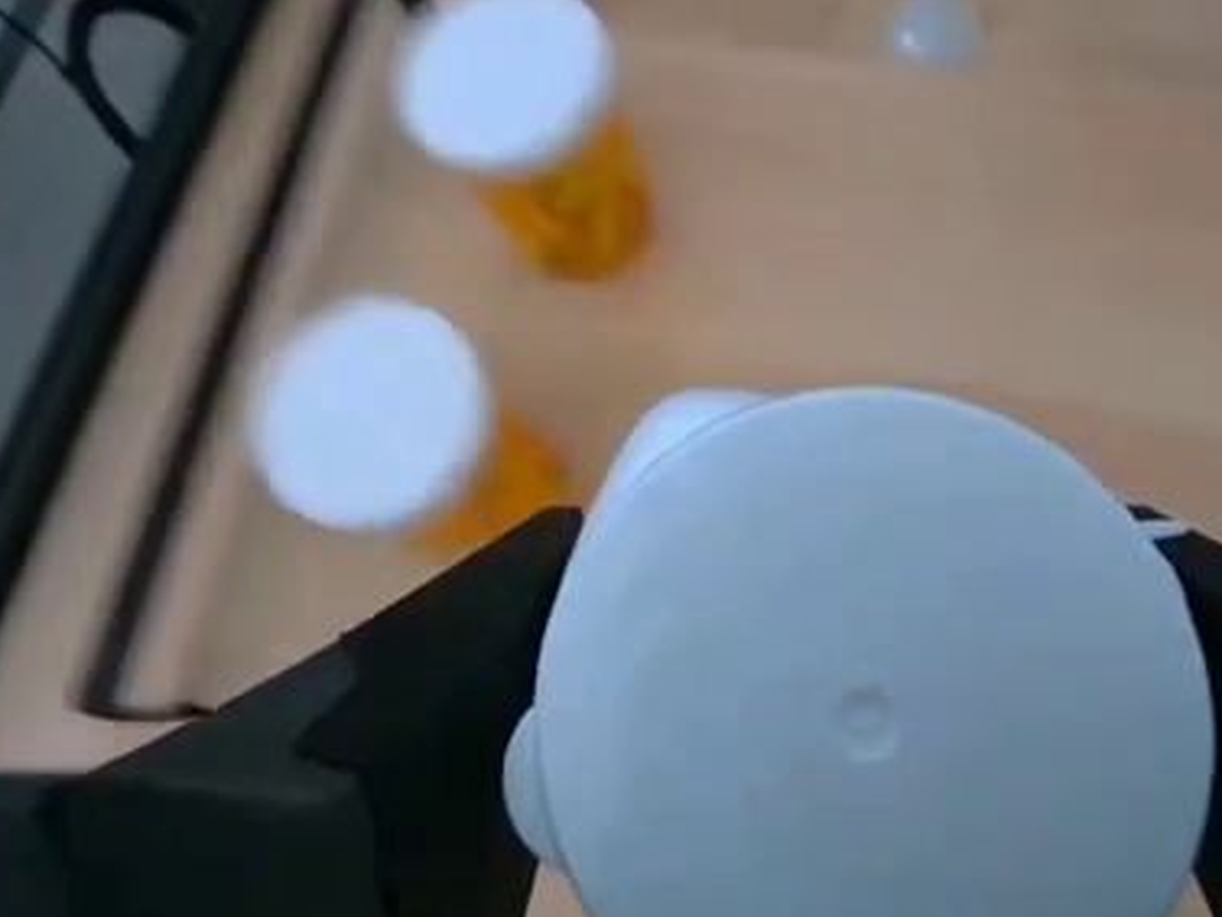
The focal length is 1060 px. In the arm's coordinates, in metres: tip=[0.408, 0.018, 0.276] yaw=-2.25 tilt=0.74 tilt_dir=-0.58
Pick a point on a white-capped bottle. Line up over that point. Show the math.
White-capped bottle: at (875, 681)
Going straight down, the gripper lands at: (843, 565)
Error right in the image: about 0.003 m
Error up in the image: about -0.016 m
Image right, in the arm's axes = (cos(yaw), sin(yaw)) = (cos(-2.25), sin(-2.25)) = (-0.628, -0.778)
Image up, in the arm's axes = (-sin(yaw), cos(yaw)) = (0.778, -0.628)
Move = error right * image right + error up * image up = 0.003 * (-0.628, -0.778) + (-0.016) * (0.778, -0.628) = (-0.014, 0.008) m
Target = tip + move = (0.408, 0.018) + (-0.014, 0.008) = (0.394, 0.026) m
Distance to move = sqrt((-0.014)^2 + 0.008^2) = 0.016 m
Lined up already (within 0.02 m)? 0.016 < 0.02, so yes
